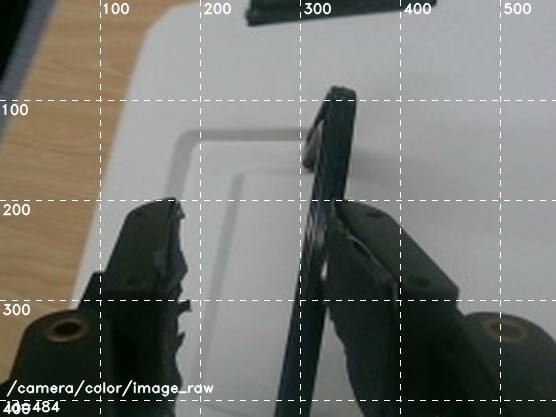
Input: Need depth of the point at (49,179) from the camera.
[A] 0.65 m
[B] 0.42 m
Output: B
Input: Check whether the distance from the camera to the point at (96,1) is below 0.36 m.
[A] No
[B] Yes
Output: A
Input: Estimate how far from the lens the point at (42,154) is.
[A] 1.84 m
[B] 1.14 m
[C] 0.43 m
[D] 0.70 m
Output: C
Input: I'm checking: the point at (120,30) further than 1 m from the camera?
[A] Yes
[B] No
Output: B
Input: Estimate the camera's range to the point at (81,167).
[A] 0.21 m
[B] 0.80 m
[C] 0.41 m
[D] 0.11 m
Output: C
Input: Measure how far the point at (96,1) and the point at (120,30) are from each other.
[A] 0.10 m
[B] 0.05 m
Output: B
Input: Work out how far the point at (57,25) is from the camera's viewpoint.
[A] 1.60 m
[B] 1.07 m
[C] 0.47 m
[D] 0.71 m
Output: C
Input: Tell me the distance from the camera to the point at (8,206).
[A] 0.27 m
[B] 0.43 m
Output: B
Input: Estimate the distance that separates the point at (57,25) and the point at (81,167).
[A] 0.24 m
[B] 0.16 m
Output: B
